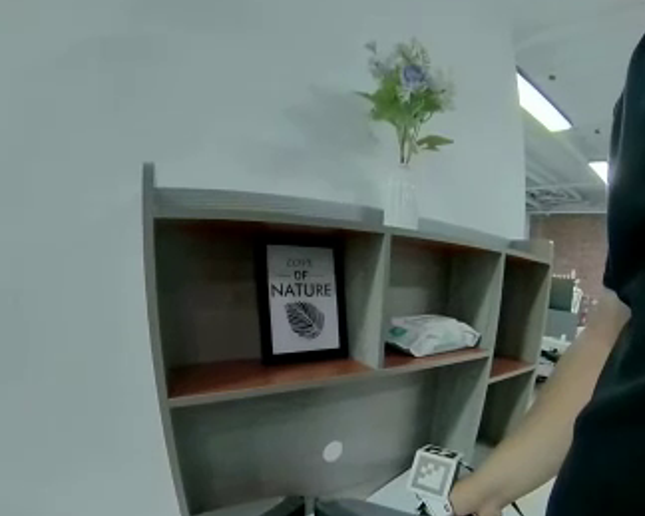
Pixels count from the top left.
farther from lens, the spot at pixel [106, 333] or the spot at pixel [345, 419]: the spot at pixel [345, 419]
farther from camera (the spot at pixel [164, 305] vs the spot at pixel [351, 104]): the spot at pixel [351, 104]
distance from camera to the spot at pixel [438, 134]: 68.5 centimetres
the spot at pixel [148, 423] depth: 37.7 centimetres
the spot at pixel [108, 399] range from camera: 35.5 centimetres
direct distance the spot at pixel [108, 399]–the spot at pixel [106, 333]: 10.2 centimetres
